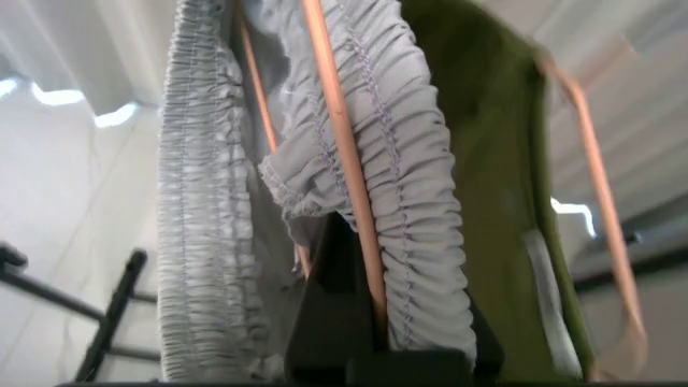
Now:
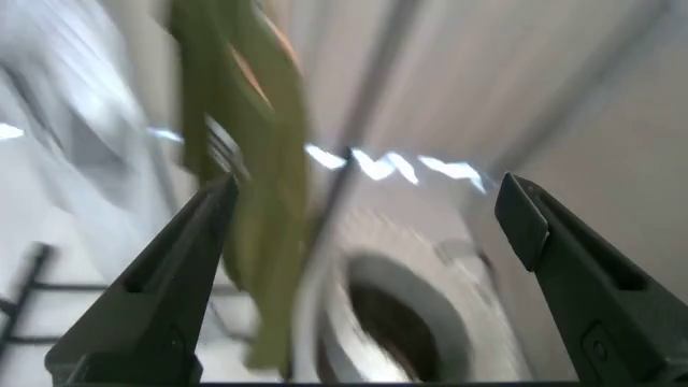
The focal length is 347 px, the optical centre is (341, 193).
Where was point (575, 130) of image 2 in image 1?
out of view
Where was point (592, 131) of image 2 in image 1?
out of view
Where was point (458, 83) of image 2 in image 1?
[599, 114]
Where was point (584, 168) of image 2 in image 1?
out of view
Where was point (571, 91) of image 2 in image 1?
out of view
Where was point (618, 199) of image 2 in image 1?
out of view
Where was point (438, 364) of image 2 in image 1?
out of view
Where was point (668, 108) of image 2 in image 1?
out of view
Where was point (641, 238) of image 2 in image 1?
out of view
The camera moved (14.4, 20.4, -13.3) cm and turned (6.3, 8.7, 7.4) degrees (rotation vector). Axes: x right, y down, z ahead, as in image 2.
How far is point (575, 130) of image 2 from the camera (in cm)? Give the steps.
Same point in image 1: out of view, so can't triangulate
Depth: about 125.0 cm
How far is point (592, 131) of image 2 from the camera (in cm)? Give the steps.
Same point in image 1: out of view, so can't triangulate
Depth: about 119.4 cm
